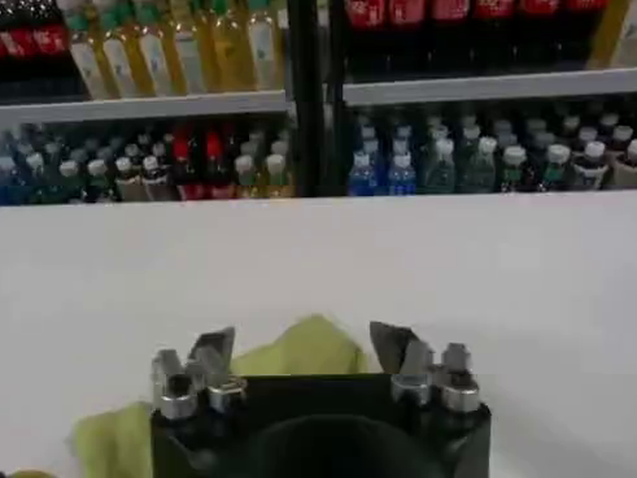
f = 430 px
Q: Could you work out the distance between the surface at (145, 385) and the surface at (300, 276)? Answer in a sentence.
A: I'd say 120 mm.
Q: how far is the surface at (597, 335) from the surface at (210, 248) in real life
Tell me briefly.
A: Roughly 258 mm in a straight line.
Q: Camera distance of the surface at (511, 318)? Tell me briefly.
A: Roughly 259 mm from the viewpoint.
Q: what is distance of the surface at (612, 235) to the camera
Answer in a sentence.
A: The surface at (612, 235) sits about 312 mm away.
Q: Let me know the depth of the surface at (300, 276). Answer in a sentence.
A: The depth is 300 mm.
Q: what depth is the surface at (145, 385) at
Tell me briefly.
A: Close to 233 mm.
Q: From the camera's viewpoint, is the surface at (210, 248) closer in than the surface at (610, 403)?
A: nope
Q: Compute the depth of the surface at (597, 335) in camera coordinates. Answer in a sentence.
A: I'd say 246 mm.
